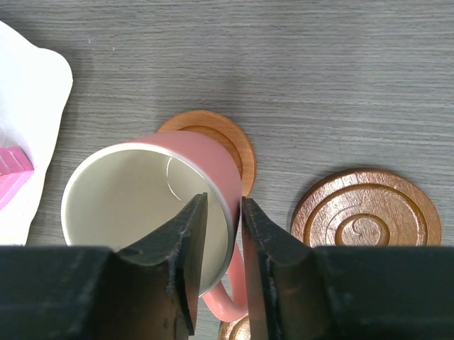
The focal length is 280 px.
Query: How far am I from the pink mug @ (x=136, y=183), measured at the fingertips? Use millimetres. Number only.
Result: 61
